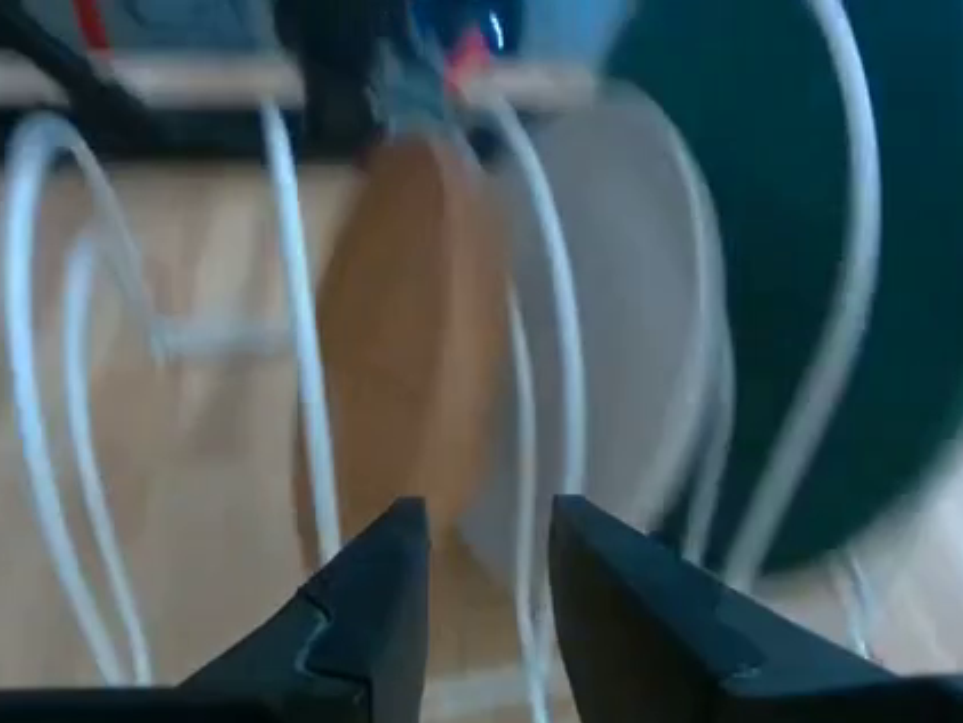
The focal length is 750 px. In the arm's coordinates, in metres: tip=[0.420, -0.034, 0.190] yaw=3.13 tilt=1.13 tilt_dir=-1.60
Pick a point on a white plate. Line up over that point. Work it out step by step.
White plate: pixel (634, 204)
Where the gripper would land: below the image
Gap right in the image ≈ 0.059 m
Gap up in the image ≈ 0.169 m
Image right, in the arm's axes = (cos(yaw), sin(yaw)) = (cos(3.13), sin(3.13)) = (-1.000, 0.012)
Image up, in the arm's axes = (-sin(yaw), cos(yaw)) = (-0.012, -1.000)
Move = gap right × image right + gap up × image up = 0.059 × (-1.000, 0.012) + 0.169 × (-0.012, -1.000) = (-0.061, -0.168) m
Goal = tip + move = (0.420, -0.034) + (-0.061, -0.168) = (0.359, -0.202) m
Length of the move = √((-0.061)² + (-0.168)²) = 0.179 m
Lined up before the move (within 0.02 m)? 0.179 ≥ 0.02, so no
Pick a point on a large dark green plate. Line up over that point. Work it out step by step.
Large dark green plate: pixel (726, 58)
Where the gripper would land: below the image
Gap right in the image ≈ 0.085 m
Gap up in the image ≈ 0.193 m
Image right, in the arm's axes = (cos(yaw), sin(yaw)) = (cos(3.13), sin(3.13)) = (-1.000, 0.012)
Image up, in the arm's axes = (-sin(yaw), cos(yaw)) = (-0.012, -1.000)
Move = gap right × image right + gap up × image up = 0.085 × (-1.000, 0.012) + 0.193 × (-0.012, -1.000) = (-0.087, -0.192) m
Goal = tip + move = (0.420, -0.034) + (-0.087, -0.192) = (0.333, -0.226) m
Length of the move = √((-0.087)² + (-0.192)²) = 0.211 m
Lined up before the move (within 0.02 m)? 0.211 ≥ 0.02, so no
